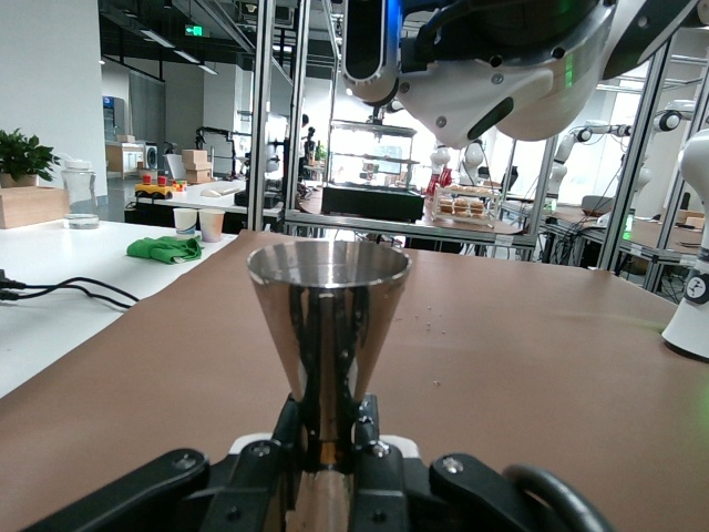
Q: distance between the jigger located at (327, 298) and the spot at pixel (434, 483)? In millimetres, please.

54 mm

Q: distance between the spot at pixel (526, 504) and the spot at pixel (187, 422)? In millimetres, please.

410 mm

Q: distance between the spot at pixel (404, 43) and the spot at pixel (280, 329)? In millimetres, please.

229 mm

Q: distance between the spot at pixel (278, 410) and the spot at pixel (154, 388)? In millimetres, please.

146 mm

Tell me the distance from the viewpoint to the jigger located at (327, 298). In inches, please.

4.3 in

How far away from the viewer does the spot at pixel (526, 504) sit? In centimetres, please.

9.6 cm

